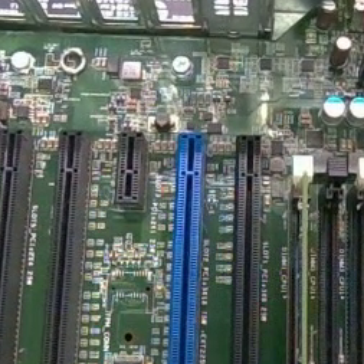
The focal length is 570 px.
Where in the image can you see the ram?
(305, 316)

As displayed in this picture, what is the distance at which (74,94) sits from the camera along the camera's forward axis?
0.22 meters

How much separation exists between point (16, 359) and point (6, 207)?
52 millimetres

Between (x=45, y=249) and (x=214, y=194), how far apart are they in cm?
6.3

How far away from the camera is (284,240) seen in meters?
0.20

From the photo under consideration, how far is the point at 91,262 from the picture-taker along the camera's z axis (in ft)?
0.67

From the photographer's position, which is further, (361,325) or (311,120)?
(311,120)

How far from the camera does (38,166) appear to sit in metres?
0.22

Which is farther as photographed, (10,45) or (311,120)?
(10,45)

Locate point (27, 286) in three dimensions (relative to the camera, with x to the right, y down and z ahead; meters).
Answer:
(-0.053, 0.037, 0.205)

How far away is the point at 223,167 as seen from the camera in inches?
8.25

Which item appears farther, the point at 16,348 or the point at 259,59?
the point at 259,59

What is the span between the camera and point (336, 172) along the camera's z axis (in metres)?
0.18

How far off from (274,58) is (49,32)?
0.09 meters

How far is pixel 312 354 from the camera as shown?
18.5 centimetres

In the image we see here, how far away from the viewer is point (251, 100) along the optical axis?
0.22m

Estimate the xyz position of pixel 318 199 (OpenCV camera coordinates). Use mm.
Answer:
(48, 6, 197)

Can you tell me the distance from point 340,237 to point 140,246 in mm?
71
